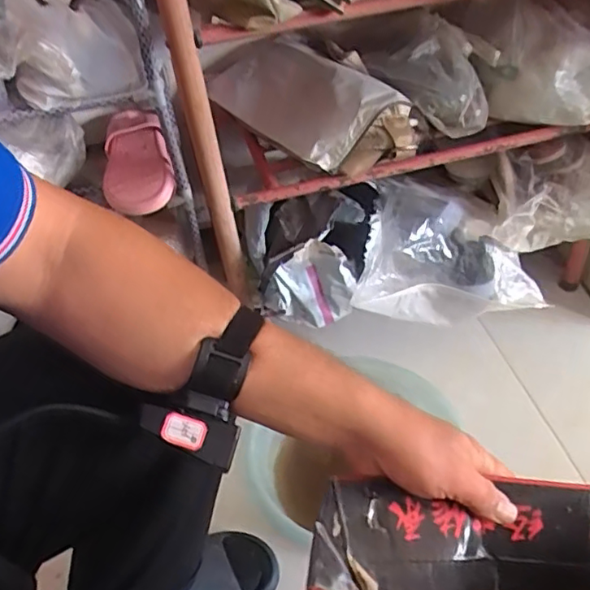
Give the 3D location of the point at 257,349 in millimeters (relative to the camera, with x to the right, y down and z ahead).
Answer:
(-26, 37, 396)

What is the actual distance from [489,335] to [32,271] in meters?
0.844

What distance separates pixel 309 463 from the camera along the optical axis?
120.5cm

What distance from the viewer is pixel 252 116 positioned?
0.919 m

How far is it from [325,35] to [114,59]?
0.397m

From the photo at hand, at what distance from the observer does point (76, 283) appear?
375 mm

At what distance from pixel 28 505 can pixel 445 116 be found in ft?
2.267

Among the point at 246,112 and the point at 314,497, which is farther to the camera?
the point at 314,497

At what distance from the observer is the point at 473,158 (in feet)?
2.842

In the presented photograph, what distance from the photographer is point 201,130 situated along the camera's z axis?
0.698 m

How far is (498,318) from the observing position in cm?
104.3

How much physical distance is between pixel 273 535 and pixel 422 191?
0.545 metres

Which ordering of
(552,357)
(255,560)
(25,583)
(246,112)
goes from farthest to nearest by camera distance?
(552,357) → (246,112) → (255,560) → (25,583)

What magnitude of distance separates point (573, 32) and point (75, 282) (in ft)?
2.351

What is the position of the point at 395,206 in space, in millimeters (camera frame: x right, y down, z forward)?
(147, -130, 857)

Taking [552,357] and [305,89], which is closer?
[305,89]

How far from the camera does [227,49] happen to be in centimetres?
95.1

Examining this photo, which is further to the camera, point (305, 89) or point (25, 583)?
point (305, 89)

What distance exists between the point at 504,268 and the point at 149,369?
63.7 centimetres

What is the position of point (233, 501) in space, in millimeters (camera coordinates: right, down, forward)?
(-88, 296, 839)

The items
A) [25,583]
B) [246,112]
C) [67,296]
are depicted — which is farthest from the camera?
[246,112]

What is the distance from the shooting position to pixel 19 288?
37.2cm

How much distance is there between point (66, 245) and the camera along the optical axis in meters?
0.374
